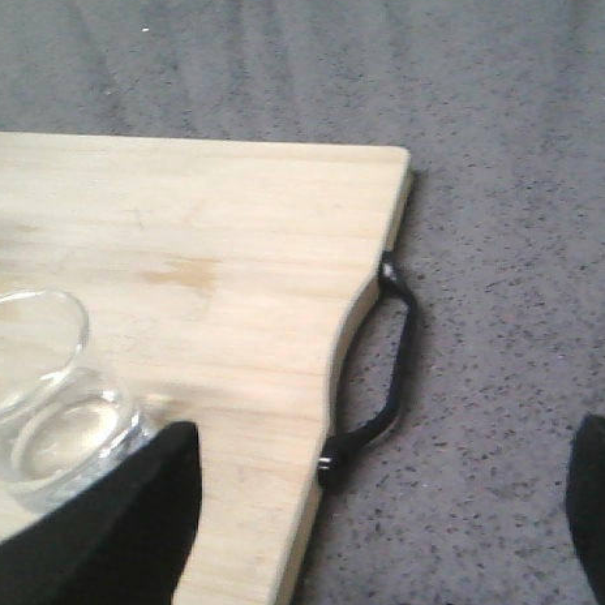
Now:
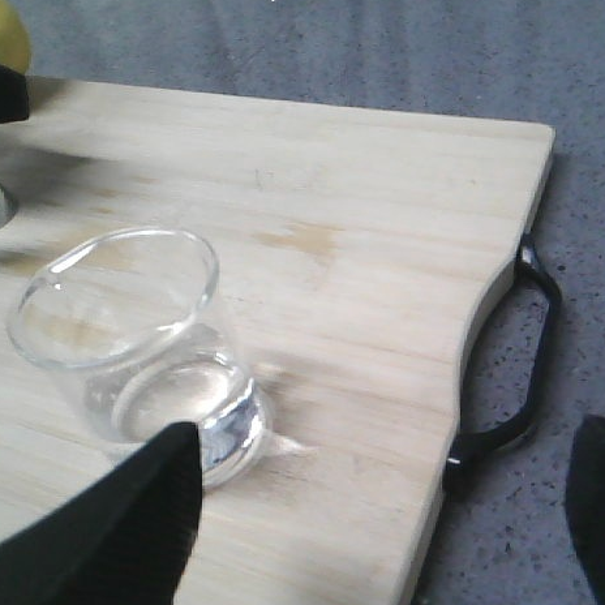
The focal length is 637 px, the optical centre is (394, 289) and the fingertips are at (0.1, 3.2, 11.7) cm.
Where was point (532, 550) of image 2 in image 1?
[397, 527]
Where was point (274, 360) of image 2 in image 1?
[162, 390]
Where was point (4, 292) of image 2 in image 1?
out of view
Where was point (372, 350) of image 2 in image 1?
[251, 371]
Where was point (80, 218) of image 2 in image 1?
out of view
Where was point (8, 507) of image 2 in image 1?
out of view
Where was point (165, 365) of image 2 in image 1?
[59, 406]
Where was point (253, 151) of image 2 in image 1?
[132, 191]
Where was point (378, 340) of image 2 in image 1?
[257, 362]
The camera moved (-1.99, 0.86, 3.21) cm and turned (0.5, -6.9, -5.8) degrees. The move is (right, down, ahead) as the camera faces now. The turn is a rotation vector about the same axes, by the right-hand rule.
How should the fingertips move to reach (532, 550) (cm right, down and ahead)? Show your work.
In image 1: (397, 527)
Lens distortion: small
Corrected for the turn = (397, 527) rotated by (-0.5, 6.9, 5.8) degrees = (449, 538)
Parallax in x = 449 - 532 = -83 px
Pixels from centre = 449 - 394 = 55 px
Depth = (focal length * move right - pixels from centre * move ahead) / parallax = (637 * (-1.99) - 55 * 3.21) / (-83) = (-1267.63 - 176.55) / (-83) = -1444.18 / (-83) = 17.4 cm
Right of the camera = (x - centre x) * depth / focal length = (532 - 394) * 17.4 / 637 = 3.8 cm
Down from the camera = (y - centre y) * depth / focal length = (550 - 289) * 17.4 / 637 = 7.1 cm
Offset = (right, down, depth) - fingertips = (3.8, 7.1, 17.4) - (0.1, 3.2, 11.7) = (3.7, 3.9, 5.7) cm
Between the fingers? no
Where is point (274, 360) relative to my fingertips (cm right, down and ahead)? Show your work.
In image 1: (162, 390)
Lens distortion: small
Corrected for the turn = (162, 390) rotated by (-0.5, 6.9, 5.8) degrees = (236, 373)
Parallax in x = 236 - 274 = -38 px
Pixels from centre = 236 - 394 = -158 px
Depth = (focal length * move right - pixels from centre * move ahead) / parallax = (637 * (-1.99) - (-158) * 3.21) / (-38) = (-1267.63 - (-507.18)) / (-38) = -760.45 / (-38) = 20.0 cm
Right of the camera = (x - centre x) * depth / focal length = (274 - 394) * 20.0 / 637 = -3.8 cm
Down from the camera = (y - centre y) * depth / focal length = (360 - 289) * 20.0 / 637 = 2.2 cm
Offset = (right, down, depth) - fingertips = (-3.8, 2.2, 20.0) - (0.1, 3.2, 11.7) = (-3.9, -1.0, 8.3) cm
Between the fingers? no
